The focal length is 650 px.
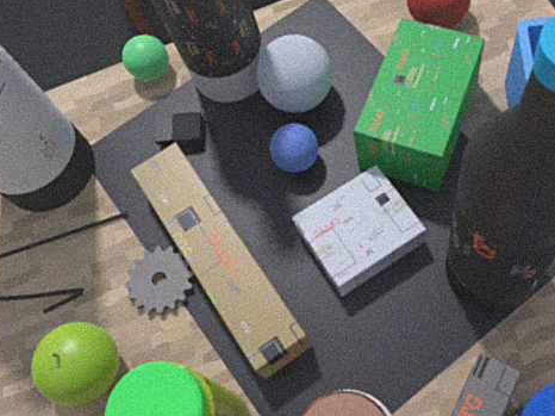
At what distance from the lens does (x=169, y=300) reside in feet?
1.830

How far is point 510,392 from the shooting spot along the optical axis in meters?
0.410

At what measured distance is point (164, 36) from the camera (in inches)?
74.73

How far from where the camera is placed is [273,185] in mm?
591

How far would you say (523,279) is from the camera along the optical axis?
42.8 centimetres

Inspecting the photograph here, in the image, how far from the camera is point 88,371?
0.503m

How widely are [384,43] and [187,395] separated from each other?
0.391 m

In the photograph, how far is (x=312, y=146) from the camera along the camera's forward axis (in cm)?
56.3

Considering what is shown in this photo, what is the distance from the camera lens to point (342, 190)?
0.545 m

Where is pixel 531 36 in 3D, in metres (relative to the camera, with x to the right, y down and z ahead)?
(0.214, -0.145, 0.527)

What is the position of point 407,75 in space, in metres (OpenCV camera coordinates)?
(0.109, -0.110, 0.535)

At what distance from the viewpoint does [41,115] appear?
0.545 metres

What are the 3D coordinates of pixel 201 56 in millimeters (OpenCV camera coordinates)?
(-64, -130, 571)
